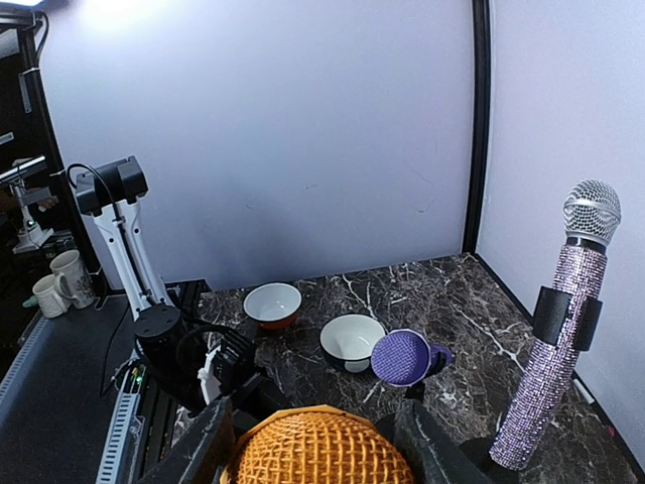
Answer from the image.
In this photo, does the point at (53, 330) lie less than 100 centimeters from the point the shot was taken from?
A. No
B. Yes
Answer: B
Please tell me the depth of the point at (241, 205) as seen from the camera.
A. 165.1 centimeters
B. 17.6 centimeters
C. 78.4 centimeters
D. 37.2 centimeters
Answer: C
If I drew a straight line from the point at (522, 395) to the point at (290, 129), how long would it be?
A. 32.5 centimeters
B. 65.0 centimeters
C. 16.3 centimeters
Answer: B
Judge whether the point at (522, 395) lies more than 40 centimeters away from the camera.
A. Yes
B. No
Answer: B
